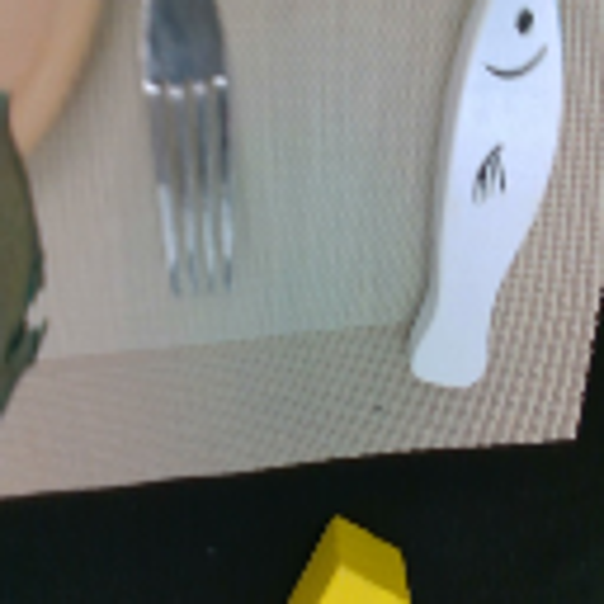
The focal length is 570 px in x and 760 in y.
Depth estimate for the spot at (125,49), please.
1. 0.13 m 2. 0.19 m 3. 0.09 m 4. 0.27 m
2. 0.19 m

Report the point-to-point distance between the spot at (44,412) and the spot at (257,209).
1. 0.07 m 2. 0.18 m 3. 0.11 m
3. 0.11 m

From this vantage point, how far off is the spot at (257,209)?
1. 0.20 m 2. 0.45 m
1. 0.20 m

Distance of the spot at (68,205) from camera < 0.27 m?
1. No 2. Yes
2. Yes

Tell me which of the spot at (125,54) and the spot at (44,412) is more distant from the lens.
1. the spot at (125,54) 2. the spot at (44,412)
2. the spot at (44,412)

Tell me the distance between the camera and the spot at (110,228).
1. 0.21 m 2. 0.35 m
1. 0.21 m

